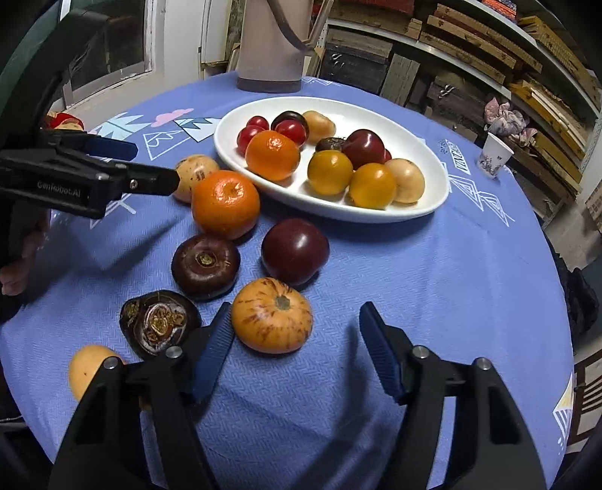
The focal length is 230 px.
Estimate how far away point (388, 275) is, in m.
0.160
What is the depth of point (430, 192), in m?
0.201
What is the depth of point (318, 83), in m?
0.510
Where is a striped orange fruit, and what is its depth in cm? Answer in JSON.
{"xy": [272, 315], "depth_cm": 9.8}
